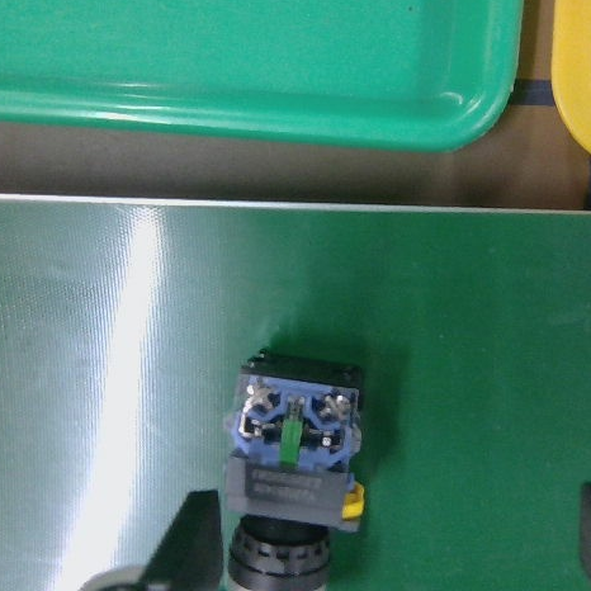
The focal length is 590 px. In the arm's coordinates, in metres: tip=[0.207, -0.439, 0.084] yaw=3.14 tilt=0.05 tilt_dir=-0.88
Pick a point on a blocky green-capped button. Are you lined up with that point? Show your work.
Blocky green-capped button: pixel (293, 452)
Spot straight below the gripper: (393, 469)
Offset right in the picture ≈ -0.026 m
Offset up in the picture ≈ 0.016 m
Picture right, in the arm's axes = (cos(yaw), sin(yaw)) = (cos(3.14), sin(3.14)) = (-1.000, 0.002)
Picture up, in the arm's axes = (-sin(yaw), cos(yaw)) = (-0.002, -1.000)
Move = offset right * picture right + offset up * picture up = -0.026 * (-1.000, 0.002) + 0.016 * (-0.002, -1.000) = (0.026, -0.016) m
Target = tip + move = (0.207, -0.439) + (0.026, -0.016) = (0.233, -0.455) m
Distance to move = sqrt(0.026^2 + (-0.016)^2) = 0.031 m
Lined up (within 0.02 m)? 0.031 >= 0.02, so no
